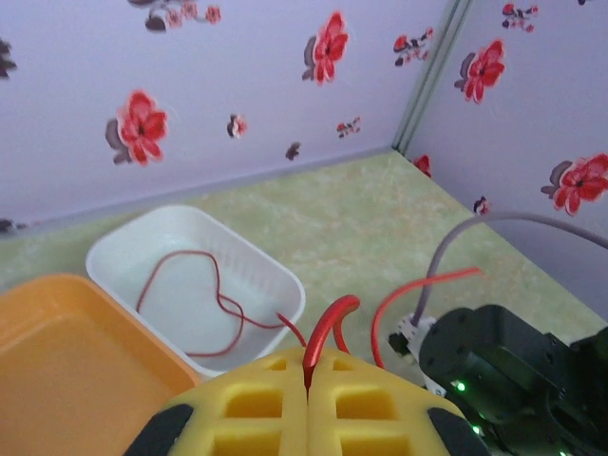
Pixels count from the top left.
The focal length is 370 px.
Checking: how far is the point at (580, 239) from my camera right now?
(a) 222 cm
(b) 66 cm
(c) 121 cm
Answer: b
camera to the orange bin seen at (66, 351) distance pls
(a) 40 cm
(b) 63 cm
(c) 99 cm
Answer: a
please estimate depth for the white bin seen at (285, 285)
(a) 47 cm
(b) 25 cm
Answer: a
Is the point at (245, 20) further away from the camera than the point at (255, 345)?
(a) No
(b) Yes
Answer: b
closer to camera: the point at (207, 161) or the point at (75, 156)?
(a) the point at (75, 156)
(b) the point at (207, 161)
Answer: a
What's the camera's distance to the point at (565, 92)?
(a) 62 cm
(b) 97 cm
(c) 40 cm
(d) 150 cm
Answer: a
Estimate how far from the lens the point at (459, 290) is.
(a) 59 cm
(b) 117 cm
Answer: a
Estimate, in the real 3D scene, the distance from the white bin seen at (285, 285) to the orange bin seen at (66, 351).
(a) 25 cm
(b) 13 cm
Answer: a
